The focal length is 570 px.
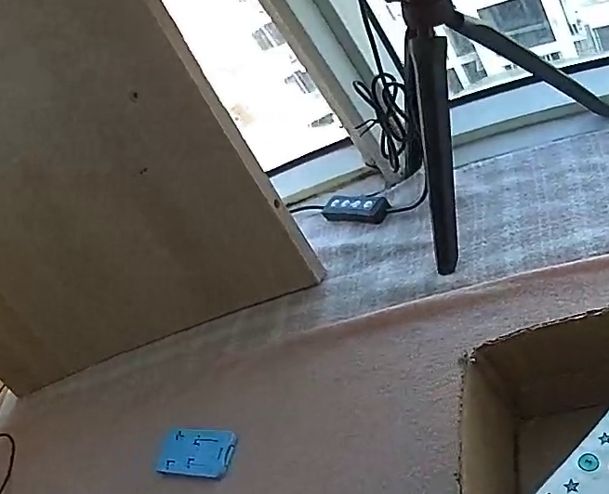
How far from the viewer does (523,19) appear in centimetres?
43.1

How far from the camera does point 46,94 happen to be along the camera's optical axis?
43.0cm

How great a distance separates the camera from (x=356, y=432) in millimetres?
330

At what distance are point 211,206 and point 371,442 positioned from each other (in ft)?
0.738

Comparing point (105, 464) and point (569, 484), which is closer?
point (569, 484)

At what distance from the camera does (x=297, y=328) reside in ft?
1.440

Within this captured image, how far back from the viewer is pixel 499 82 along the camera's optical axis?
47.6 centimetres

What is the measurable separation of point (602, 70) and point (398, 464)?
0.364m

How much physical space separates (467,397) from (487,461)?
3.0 cm

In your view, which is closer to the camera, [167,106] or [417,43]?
[417,43]

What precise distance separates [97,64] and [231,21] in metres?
0.117

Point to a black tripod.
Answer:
[436,110]

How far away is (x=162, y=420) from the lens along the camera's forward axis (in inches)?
18.47

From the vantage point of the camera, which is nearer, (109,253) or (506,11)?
(506,11)

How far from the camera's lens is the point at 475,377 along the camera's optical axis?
0.236 metres

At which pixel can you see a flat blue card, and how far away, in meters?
[194, 451], 0.403 meters

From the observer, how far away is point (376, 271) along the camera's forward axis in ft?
1.404

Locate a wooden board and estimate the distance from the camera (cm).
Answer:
(78,129), 44.1 cm

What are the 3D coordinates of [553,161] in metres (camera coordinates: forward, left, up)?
(0.408, -0.184, 0.073)

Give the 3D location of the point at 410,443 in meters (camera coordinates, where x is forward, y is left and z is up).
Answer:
(0.301, -0.058, -0.109)
